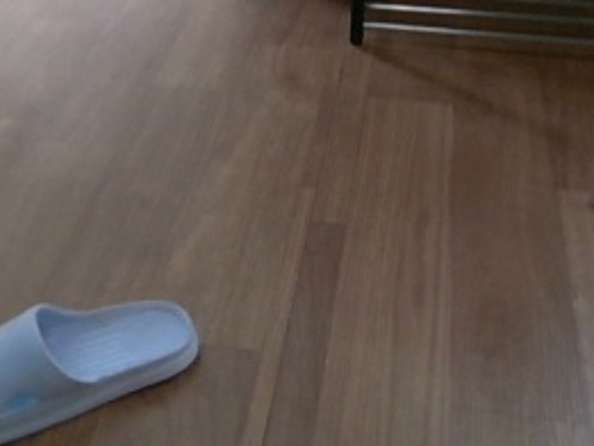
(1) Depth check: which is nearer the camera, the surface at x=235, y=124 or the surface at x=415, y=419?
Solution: The surface at x=415, y=419.
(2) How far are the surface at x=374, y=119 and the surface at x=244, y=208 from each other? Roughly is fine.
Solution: It comes to 232 mm.
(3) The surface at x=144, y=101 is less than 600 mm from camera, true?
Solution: no
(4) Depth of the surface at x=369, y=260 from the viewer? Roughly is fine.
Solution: 882 mm or so.
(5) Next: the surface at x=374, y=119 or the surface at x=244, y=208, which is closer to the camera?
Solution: Going with the surface at x=244, y=208.
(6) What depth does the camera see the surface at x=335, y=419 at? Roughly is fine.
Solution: The camera is 741 mm from the surface at x=335, y=419.
